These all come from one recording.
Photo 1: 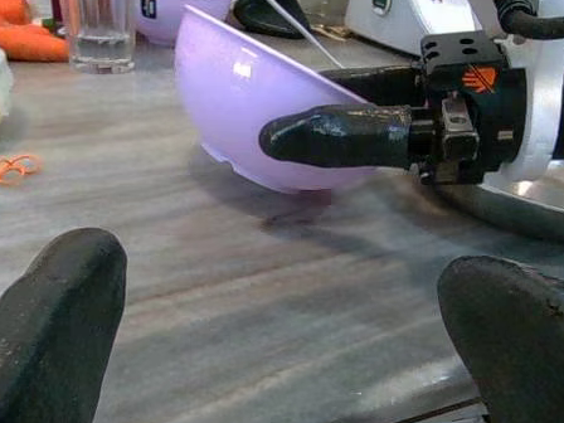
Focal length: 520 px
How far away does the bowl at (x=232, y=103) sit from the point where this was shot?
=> 0.237 m
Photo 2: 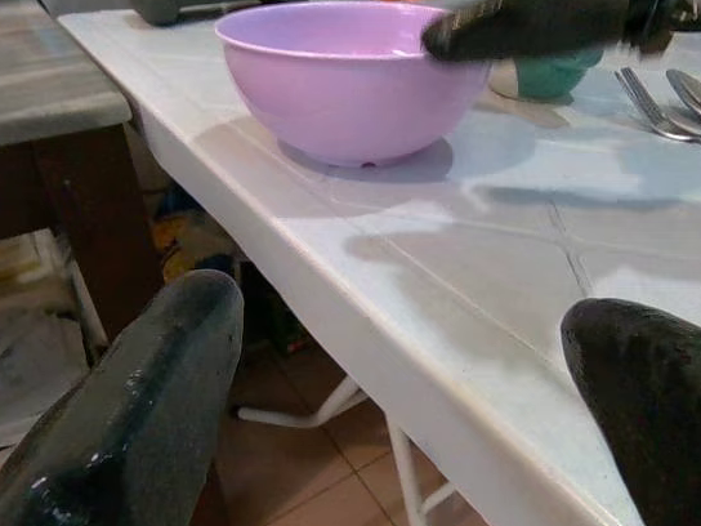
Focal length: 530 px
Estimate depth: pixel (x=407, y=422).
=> 0.184 m
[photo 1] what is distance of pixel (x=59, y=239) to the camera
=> 0.089 m
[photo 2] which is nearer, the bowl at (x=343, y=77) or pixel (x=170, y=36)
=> The bowl at (x=343, y=77)
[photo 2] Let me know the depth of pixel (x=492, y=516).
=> 0.156 m
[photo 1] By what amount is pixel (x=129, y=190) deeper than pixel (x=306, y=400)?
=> 0.109 m
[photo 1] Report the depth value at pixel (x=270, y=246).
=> 0.251 m
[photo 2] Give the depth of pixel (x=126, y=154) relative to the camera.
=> 0.397 m
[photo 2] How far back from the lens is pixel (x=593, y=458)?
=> 0.134 m
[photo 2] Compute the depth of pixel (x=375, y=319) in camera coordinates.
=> 0.187 m
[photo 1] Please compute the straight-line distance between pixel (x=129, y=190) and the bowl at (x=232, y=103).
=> 0.085 m
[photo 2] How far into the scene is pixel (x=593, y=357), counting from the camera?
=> 0.090 m
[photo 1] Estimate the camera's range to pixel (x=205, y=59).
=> 0.240 m
